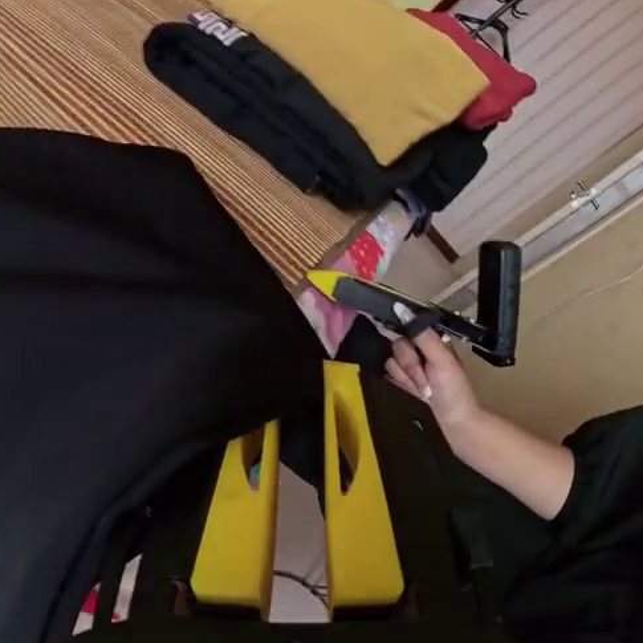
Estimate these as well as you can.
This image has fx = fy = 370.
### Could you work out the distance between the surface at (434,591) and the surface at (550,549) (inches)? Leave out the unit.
12.1

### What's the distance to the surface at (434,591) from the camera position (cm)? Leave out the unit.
5.5

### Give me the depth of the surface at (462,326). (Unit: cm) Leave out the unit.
30.1

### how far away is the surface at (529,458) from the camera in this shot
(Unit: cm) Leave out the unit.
28.1

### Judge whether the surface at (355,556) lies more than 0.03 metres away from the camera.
Yes.

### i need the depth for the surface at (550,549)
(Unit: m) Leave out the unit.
0.253

